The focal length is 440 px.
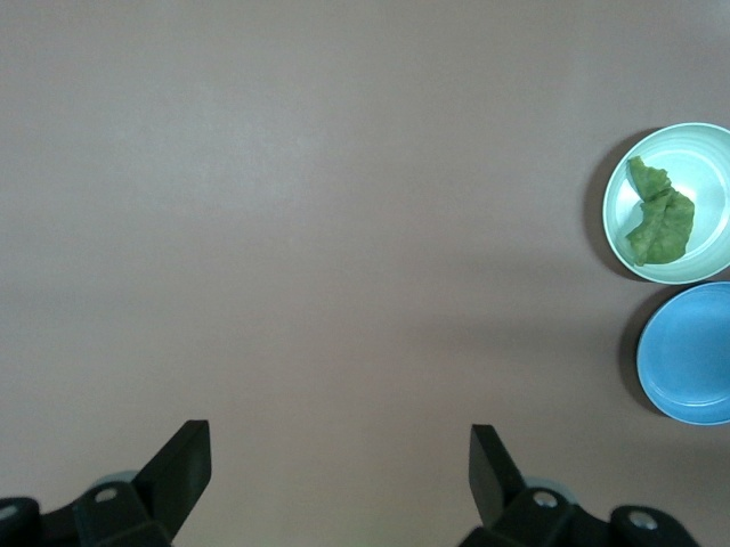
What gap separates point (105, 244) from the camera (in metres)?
0.594

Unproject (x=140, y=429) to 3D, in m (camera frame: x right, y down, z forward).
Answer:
(-0.331, 0.219, 0.638)

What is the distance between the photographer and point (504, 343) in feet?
1.983

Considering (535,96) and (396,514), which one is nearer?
(535,96)

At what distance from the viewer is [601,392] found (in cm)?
61.2

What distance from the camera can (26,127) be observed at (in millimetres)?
570

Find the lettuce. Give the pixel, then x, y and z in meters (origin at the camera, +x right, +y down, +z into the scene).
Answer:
[660,222], at (0.366, -0.070, 0.549)

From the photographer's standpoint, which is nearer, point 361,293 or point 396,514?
point 361,293

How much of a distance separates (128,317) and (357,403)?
0.341 m

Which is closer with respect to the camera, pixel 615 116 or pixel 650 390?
pixel 615 116

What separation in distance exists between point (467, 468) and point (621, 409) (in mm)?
232

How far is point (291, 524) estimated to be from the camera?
0.658 m

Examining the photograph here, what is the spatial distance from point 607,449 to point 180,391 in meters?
0.614

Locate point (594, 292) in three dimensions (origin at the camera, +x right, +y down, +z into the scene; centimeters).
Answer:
(30.3, 1.9, 59.0)

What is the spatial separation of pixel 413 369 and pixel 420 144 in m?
0.302

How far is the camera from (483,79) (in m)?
0.548

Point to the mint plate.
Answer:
(704, 149)

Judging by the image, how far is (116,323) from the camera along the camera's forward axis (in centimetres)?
61.2

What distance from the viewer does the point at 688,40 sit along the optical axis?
21.05 inches
